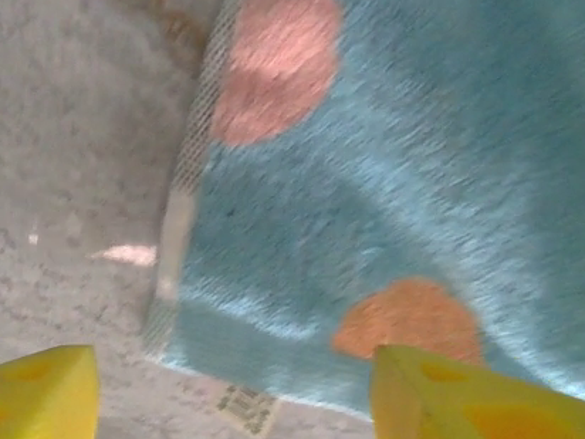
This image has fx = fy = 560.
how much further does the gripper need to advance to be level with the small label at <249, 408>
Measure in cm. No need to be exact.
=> 4 cm
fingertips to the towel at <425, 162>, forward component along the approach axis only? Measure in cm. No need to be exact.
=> 4 cm
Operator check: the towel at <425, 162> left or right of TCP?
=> right
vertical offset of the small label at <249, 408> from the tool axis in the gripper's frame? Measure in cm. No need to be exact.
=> 5 cm down
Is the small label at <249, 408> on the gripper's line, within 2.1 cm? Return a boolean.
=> false
